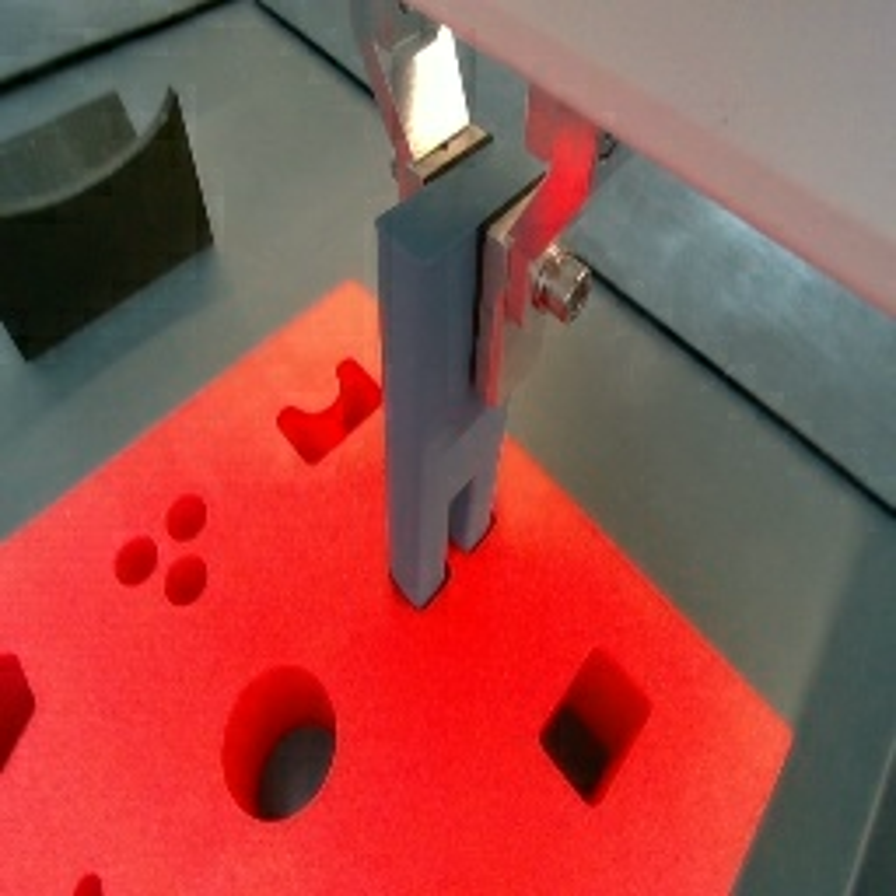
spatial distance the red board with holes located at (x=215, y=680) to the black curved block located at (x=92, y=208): 0.222 m
